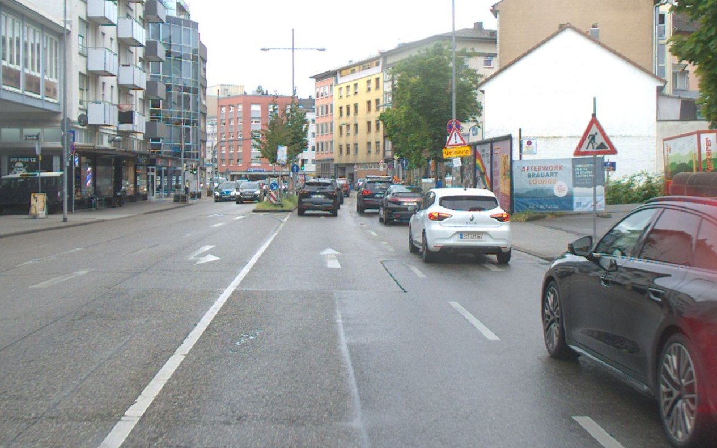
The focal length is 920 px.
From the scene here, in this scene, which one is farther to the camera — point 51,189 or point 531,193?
point 51,189

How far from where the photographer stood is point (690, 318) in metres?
5.49

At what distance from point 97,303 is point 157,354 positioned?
11.8 feet

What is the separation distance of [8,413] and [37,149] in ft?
143

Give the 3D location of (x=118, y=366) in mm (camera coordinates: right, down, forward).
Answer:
(-1996, 1130, 7623)

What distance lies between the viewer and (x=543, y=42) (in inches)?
2199

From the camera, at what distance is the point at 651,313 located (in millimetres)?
6103

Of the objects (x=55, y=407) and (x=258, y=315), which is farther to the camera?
(x=258, y=315)

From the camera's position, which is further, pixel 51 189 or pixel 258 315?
pixel 51 189

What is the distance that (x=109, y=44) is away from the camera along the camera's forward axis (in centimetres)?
5485

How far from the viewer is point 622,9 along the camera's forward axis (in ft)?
204

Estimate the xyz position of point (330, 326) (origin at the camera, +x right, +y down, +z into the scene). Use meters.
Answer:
(-0.31, 1.05, 9.89)

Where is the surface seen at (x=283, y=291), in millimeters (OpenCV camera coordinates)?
(-1057, 902, 12839)

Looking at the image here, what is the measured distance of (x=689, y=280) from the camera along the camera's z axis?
5761mm

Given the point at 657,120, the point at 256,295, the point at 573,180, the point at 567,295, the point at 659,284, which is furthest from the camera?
the point at 657,120

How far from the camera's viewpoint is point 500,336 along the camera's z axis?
944 cm

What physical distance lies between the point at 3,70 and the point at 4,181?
334 inches

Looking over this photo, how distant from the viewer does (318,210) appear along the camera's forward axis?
134 ft

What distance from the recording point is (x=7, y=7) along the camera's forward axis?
38.3 metres

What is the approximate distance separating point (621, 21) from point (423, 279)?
51.9 meters

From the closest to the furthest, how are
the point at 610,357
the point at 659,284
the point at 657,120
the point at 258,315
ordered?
the point at 659,284 → the point at 610,357 → the point at 258,315 → the point at 657,120

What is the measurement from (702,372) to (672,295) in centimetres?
64

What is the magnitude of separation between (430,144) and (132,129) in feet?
81.7
